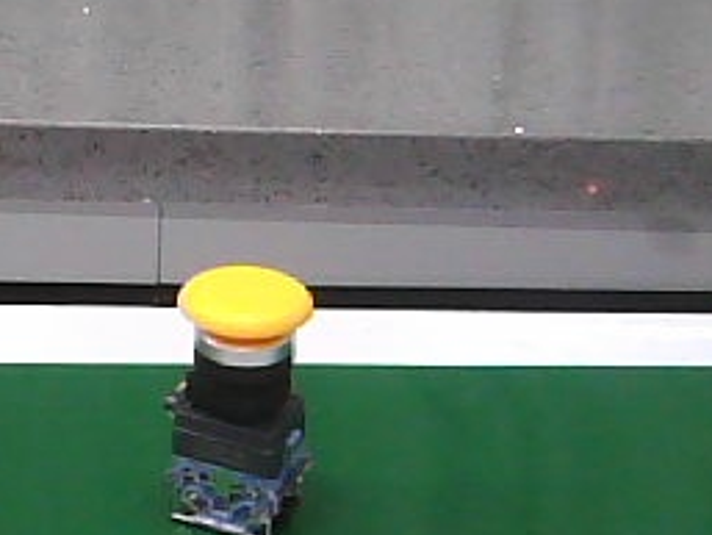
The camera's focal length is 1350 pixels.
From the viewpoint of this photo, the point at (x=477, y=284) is 70.1 cm away.
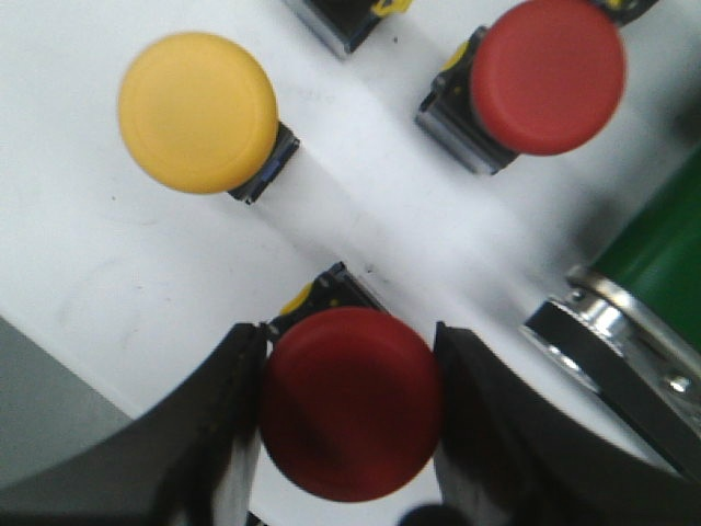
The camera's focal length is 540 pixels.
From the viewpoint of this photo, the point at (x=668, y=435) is 16.0 cm away.
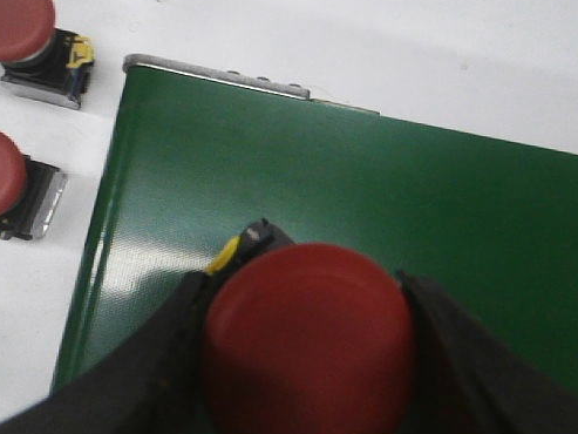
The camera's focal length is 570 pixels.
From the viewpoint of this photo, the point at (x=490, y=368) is 8.5 cm away.
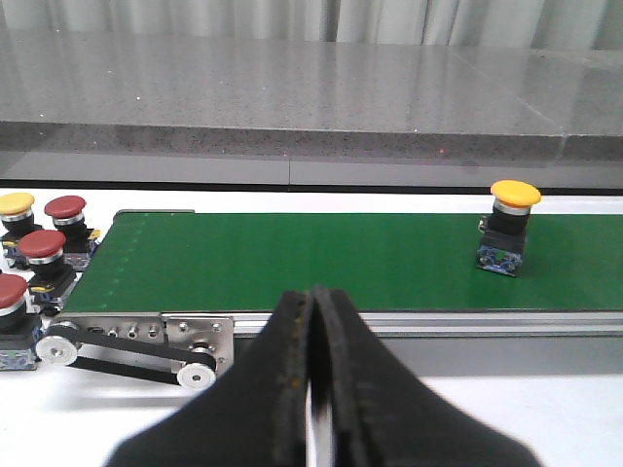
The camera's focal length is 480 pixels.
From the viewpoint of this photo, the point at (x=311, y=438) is 10.9 cm away.
